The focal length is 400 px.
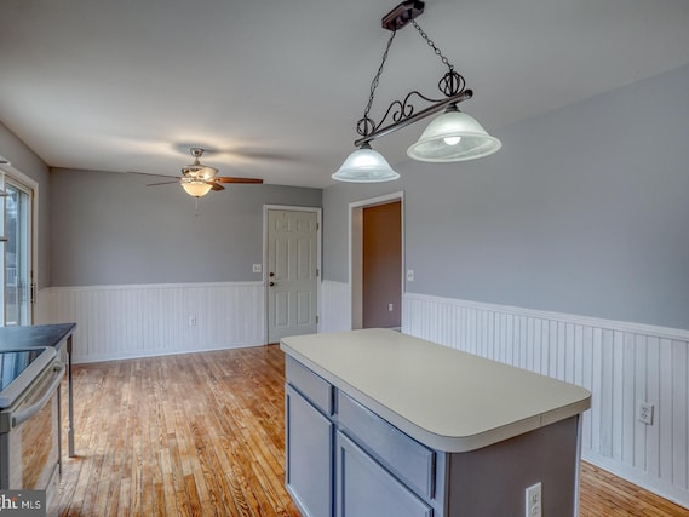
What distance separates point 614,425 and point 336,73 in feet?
8.87

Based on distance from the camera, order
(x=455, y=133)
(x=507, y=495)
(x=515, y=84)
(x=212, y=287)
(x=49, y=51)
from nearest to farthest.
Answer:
(x=507, y=495) < (x=455, y=133) < (x=49, y=51) < (x=515, y=84) < (x=212, y=287)

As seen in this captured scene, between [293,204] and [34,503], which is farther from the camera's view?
[293,204]

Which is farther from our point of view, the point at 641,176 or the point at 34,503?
the point at 641,176

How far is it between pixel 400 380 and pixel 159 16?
1801mm

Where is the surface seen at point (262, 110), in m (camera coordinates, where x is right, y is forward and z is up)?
(-0.58, 2.82, 1.05)

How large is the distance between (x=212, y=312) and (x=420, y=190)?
10.7 ft

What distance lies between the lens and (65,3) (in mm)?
1616

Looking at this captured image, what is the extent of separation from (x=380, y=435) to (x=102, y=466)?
214 cm

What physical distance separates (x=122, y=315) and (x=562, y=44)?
5.19 meters

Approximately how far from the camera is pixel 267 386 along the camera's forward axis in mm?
3965

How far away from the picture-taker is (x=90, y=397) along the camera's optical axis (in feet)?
12.0

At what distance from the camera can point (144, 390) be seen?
3861 mm

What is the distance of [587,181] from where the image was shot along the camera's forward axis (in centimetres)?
254

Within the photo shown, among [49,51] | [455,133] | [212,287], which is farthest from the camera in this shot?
[212,287]

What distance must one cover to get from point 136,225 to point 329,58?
12.9 feet

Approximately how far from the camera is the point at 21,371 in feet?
5.14

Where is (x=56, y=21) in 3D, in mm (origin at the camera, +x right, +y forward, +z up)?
(-1251, 1738, 1032)

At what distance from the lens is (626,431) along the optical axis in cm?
236

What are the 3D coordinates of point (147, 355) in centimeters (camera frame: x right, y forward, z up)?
(-251, 507, -123)

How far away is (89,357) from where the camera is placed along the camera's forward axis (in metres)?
4.82

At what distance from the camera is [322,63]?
6.98 feet

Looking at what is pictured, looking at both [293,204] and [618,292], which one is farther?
[293,204]
